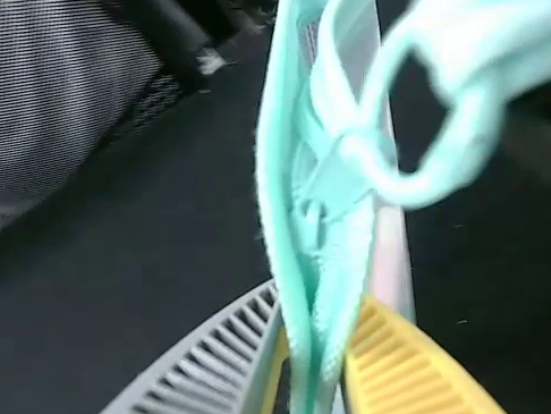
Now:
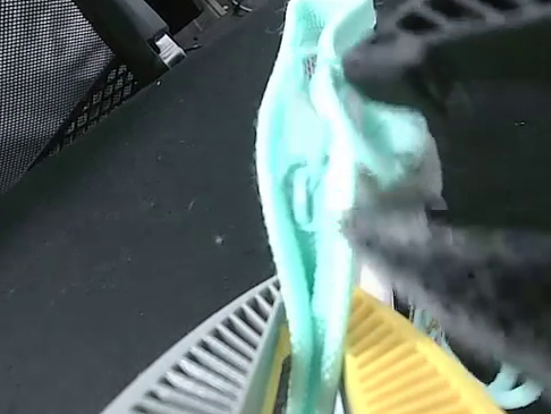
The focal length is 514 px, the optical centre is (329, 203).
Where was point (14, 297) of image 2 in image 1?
[129, 321]
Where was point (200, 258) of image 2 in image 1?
hidden
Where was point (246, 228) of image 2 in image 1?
hidden
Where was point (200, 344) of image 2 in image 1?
on the gripper
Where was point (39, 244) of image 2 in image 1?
[154, 278]
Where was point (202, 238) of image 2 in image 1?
hidden
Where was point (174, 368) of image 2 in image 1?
on the gripper
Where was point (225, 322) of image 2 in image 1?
on the gripper
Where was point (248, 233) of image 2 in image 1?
hidden
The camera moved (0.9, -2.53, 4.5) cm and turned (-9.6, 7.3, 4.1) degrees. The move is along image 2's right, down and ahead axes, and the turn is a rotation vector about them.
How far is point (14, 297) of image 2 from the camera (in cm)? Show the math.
Match in image 1: (129, 321)
Lens distortion: small
Without the rotation = (129, 321) rotated by (9.6, -7.3, -4.1) degrees = (62, 254)
Disparity in x = 62 − 14 = 48 px
Pixels from centre = 62 − 329 = -267 px
Depth = (focal length × move right − pixels from centre × move ahead) ÷ disparity = (514 × 0.9 − (-267) × 4.5) ÷ 48 = (462.6 − (-1201.5)) ÷ 48 = 1664.1 ÷ 48 = 34.7 cm
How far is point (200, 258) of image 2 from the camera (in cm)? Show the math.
Match in image 1: hidden, so can't triangulate
Depth by eye ≈ 31.9 cm
